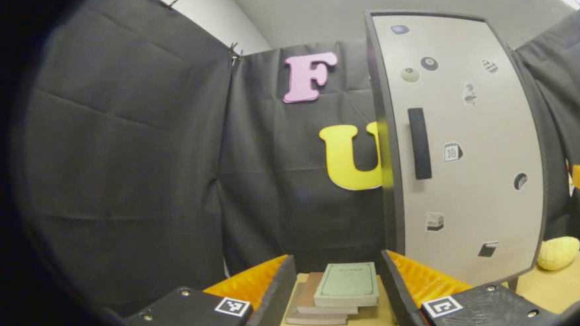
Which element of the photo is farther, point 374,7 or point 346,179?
point 374,7

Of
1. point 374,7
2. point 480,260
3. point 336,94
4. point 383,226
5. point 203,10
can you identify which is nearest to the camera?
point 480,260

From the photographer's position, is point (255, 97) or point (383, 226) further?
point (255, 97)

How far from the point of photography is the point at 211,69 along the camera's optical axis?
112.6 centimetres

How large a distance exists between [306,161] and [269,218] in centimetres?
38.5

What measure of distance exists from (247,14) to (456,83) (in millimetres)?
2775

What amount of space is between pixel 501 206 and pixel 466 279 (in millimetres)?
219

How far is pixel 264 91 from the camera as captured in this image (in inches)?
46.29

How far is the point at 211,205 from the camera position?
106.4cm

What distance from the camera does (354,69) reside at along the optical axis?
1054 mm

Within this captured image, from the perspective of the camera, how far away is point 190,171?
97.1cm

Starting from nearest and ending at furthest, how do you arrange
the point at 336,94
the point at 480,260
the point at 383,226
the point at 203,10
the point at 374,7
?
the point at 480,260 < the point at 383,226 < the point at 336,94 < the point at 203,10 < the point at 374,7

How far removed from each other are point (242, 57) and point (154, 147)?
3.070ft

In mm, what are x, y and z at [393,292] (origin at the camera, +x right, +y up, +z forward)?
(53, -88, 90)

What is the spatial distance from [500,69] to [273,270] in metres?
0.696

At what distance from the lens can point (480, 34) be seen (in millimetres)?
318

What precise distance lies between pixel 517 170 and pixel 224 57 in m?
1.615

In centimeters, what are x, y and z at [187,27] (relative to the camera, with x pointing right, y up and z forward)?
(-65.5, 83.5, 87.3)

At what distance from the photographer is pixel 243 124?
1.162 m

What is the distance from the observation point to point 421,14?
1.323ft

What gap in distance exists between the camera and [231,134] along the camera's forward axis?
1.170 meters

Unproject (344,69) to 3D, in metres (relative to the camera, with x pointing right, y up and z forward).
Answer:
(0.288, 0.607, 1.075)

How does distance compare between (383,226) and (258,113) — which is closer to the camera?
(383,226)
